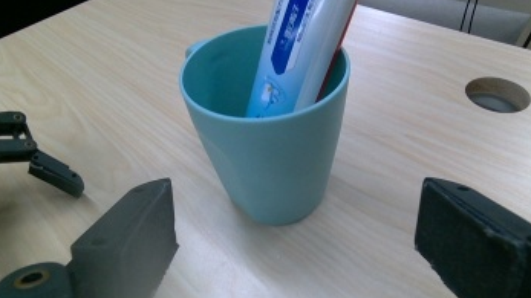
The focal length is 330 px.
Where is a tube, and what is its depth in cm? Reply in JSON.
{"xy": [309, 16], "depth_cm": 15.4}
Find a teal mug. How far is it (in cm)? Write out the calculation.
Position in the image: (271, 153)
Endpoints: (186, 105), (336, 143)
Apparent size = sqrt((336 - 186)^2 + (143 - 105)^2) = 155 px
True size ≈ 8.1 cm
Distance = focal length * true size / apparent size = 330 * 8.1 / 155 = 17.2 cm
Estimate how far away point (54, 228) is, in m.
0.242
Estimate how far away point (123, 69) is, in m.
0.372
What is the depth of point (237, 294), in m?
0.198
